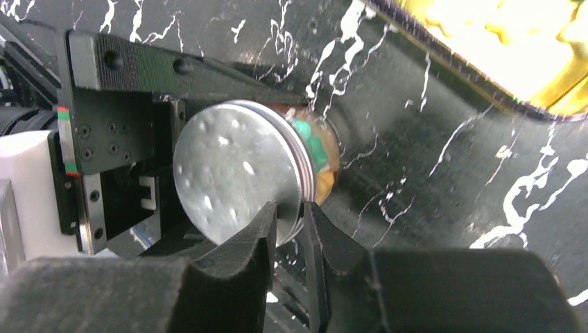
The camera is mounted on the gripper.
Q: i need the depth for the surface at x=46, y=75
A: About 32.0 centimetres from the camera.
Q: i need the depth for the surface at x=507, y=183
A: About 16.3 centimetres from the camera.
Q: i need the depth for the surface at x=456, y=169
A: About 17.2 centimetres from the camera.
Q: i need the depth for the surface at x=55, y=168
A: About 13.1 centimetres from the camera.
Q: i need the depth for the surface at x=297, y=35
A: About 19.3 centimetres from the camera.
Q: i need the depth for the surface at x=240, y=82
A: About 16.7 centimetres from the camera.
